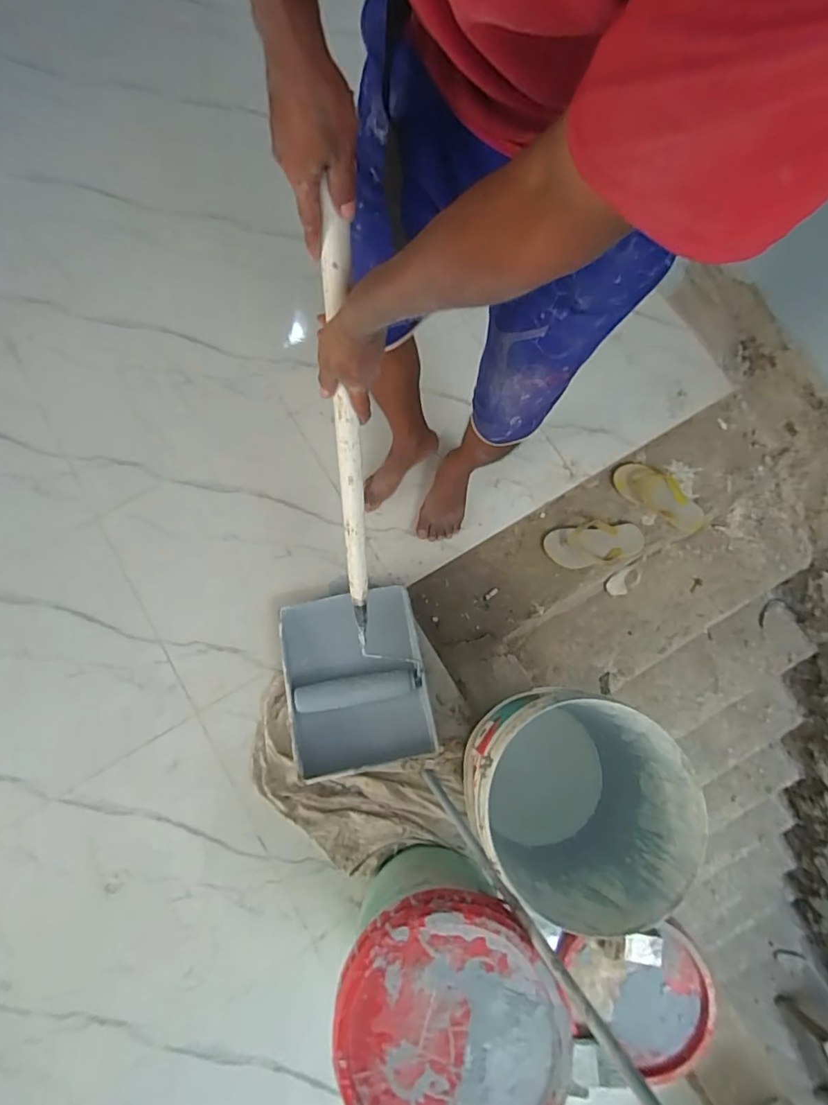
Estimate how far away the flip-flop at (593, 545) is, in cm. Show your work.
Endpoints: (542, 550), (644, 535)
Real size ≈ 23.9 cm
Apparent size = sqrt((644 - 542)^2 + (550 - 535)^2) = 103 px
Focal length ≈ 540 px
Distance from the camera = focal length * real size / apparent size = 540 * 23.9 / 103 = 125.3 cm
